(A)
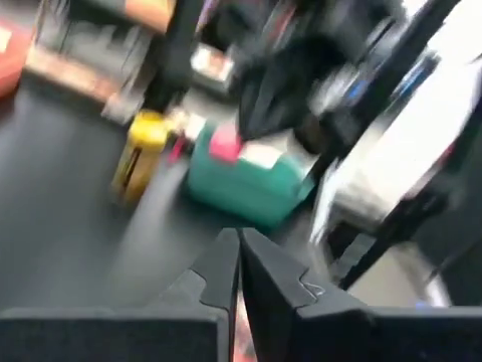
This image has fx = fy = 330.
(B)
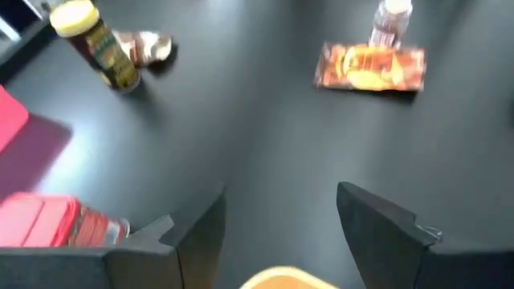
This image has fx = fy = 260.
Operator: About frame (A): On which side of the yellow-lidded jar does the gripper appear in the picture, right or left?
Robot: right
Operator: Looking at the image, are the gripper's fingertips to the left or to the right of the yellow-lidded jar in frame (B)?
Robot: right
